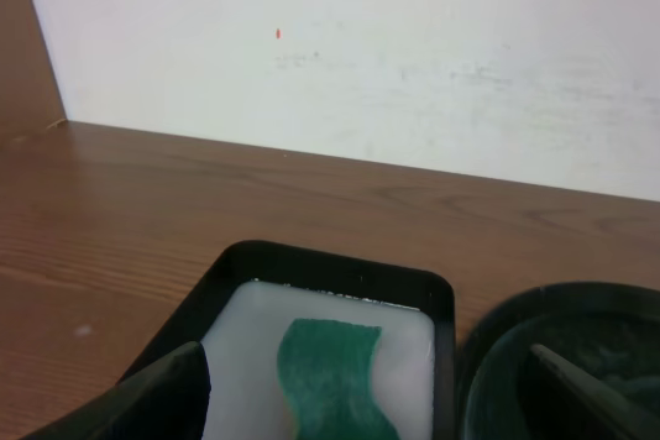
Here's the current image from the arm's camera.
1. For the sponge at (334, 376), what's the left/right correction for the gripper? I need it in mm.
19 mm left
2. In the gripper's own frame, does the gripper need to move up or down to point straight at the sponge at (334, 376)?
down
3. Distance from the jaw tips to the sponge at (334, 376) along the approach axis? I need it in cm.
10.8 cm
